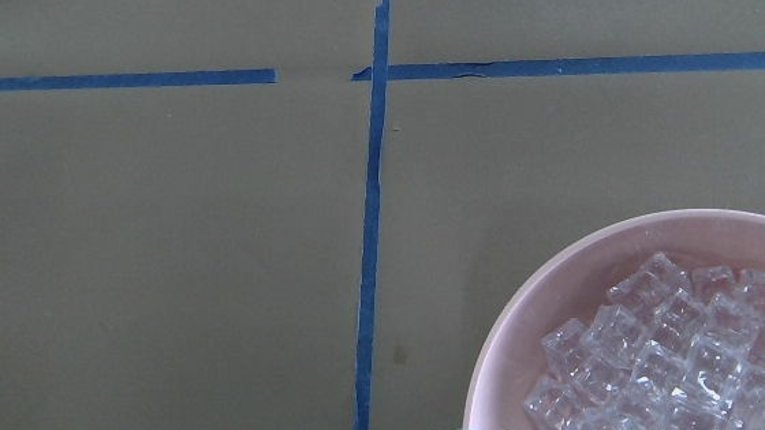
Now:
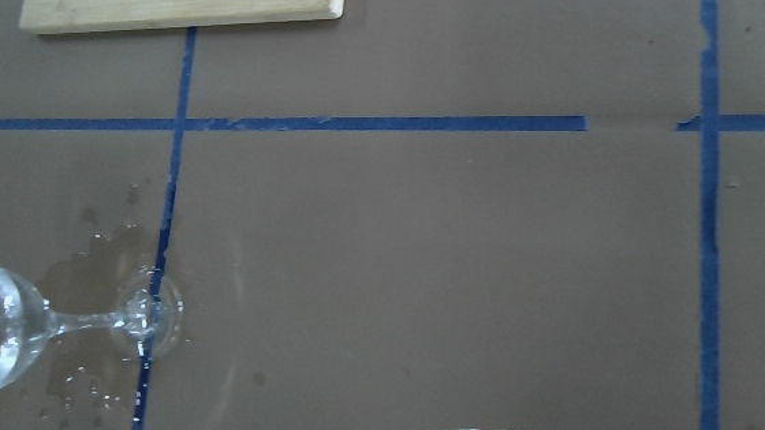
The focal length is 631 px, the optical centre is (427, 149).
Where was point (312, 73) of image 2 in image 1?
[23, 31]
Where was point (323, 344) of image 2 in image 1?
[22, 304]
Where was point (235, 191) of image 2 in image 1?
out of view
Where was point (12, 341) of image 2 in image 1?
out of view
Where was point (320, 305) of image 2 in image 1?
[21, 265]
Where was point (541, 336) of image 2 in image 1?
[226, 280]
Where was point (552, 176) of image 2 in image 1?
[243, 127]
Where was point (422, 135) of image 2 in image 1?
[126, 92]
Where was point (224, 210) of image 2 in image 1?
out of view
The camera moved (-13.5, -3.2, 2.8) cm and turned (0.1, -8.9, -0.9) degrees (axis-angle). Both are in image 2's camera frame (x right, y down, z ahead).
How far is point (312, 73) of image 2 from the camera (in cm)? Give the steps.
Same point in image 1: (23, 31)
Lens distortion: small
Without the rotation = (23, 31) rotated by (-0.1, 8.9, 0.9) degrees = (151, 36)
Disparity in x = 151 - 312 = -161 px
Pixels from centre = 151 - 427 = -276 px
Depth = (focal length * move right - pixels from centre * move ahead) / disparity = (631 * (-13.5) - (-276) * 2.8) / (-161) = (-8518.5 - (-772.8)) / (-161) = -7745.7 / (-161) = 48.1 cm
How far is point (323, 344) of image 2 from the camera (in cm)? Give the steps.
Same point in image 1: (22, 304)
Lens distortion: small
Without the rotation = (22, 304) rotated by (-0.1, 8.9, 0.9) degrees = (147, 287)
Disparity in x = 147 - 323 = -176 px
Pixels from centre = 147 - 427 = -280 px
Depth = (focal length * move right - pixels from centre * move ahead) / disparity = (631 * (-13.5) - (-280) * 2.8) / (-176) = (-8518.5 - (-784)) / (-176) = -7734.5 / (-176) = 43.9 cm
